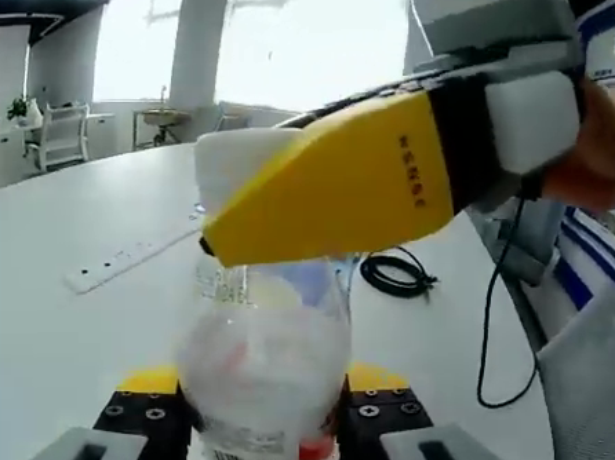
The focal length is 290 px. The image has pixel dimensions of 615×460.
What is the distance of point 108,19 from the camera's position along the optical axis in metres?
2.67

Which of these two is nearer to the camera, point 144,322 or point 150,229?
point 144,322

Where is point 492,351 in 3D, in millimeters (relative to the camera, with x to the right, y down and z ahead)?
(252, 154, 302)

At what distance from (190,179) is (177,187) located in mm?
81

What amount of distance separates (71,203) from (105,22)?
177.70 inches

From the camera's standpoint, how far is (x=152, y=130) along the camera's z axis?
2.74 metres

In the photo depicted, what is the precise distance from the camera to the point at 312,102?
2427mm

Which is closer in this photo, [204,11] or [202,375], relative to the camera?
[202,375]

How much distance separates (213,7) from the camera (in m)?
2.26

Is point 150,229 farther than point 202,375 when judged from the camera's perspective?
Yes

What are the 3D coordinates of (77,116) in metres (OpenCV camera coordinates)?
(-2.092, -1.110, 1.932)

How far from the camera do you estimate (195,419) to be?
0.254 ft

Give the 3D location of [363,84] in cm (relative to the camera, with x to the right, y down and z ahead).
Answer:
(51.1, -122.6, 222.9)

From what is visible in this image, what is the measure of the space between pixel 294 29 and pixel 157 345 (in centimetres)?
277.7

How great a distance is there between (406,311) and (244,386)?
33.1 centimetres

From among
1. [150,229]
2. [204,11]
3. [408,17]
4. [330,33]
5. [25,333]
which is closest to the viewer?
[25,333]

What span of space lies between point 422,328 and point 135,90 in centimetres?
396.8

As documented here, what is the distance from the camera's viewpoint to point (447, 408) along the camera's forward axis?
220 millimetres

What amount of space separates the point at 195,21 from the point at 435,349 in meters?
3.41

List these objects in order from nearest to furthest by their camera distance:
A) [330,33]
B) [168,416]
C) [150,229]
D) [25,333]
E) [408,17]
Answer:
1. [168,416]
2. [25,333]
3. [150,229]
4. [408,17]
5. [330,33]

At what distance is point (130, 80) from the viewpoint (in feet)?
9.53

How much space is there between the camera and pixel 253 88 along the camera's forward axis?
253.6cm

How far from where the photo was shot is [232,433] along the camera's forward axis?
7.2 cm
